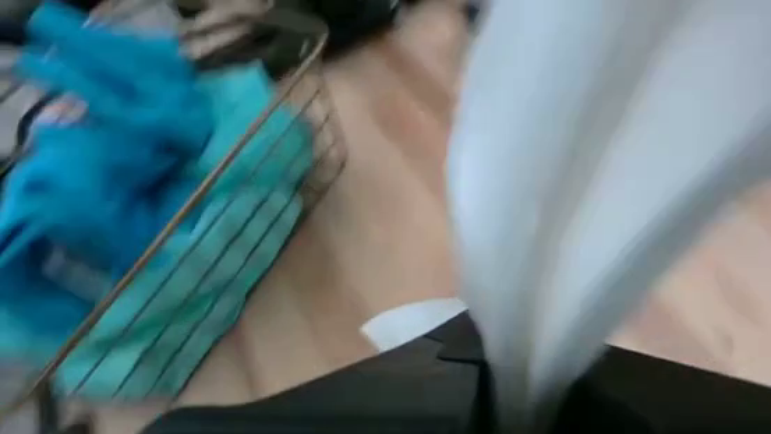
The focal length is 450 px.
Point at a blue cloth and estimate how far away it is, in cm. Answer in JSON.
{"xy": [94, 193], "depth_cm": 23.7}
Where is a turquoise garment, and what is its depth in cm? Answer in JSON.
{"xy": [147, 369], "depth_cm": 28.3}
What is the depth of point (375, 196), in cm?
38.9
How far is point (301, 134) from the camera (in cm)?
33.4
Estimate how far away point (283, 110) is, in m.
0.308
